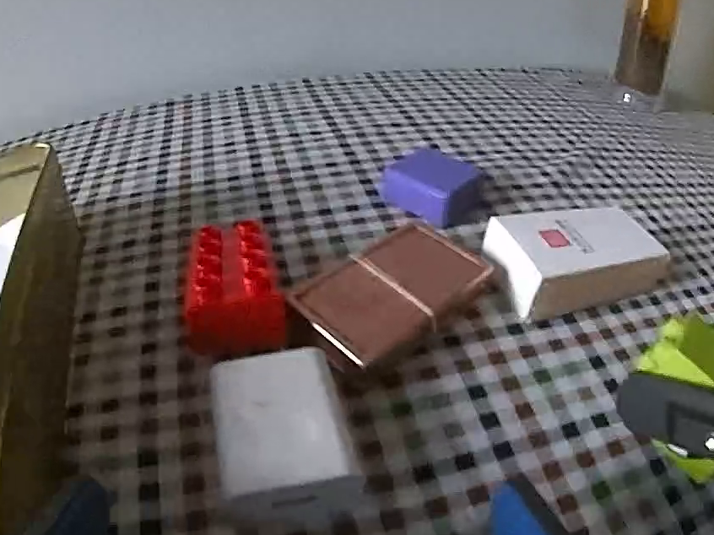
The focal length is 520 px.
For the white charger block at pixel column 286, row 449, the width is 3.5 cm.
Weighing the red plastic building brick against the white charger block at pixel column 286, row 449 for camera distance, the nearer is the white charger block.
